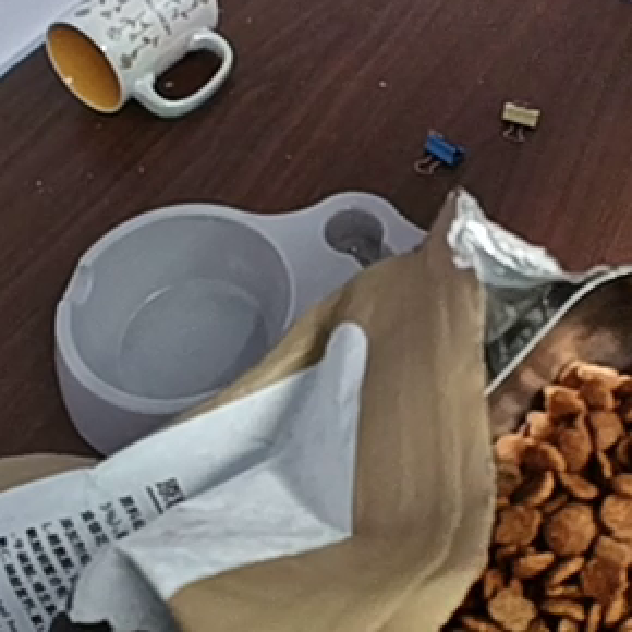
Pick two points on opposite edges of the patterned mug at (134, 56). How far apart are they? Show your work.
True size ≈ 13.6 cm
Opposite edges: (76, 95), (217, 3)
Apparent size = √((217 - 76)² + (95 - 3)²) = 168 px
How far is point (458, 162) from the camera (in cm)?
49.6
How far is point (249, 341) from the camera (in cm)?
42.3
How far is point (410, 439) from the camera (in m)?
0.108
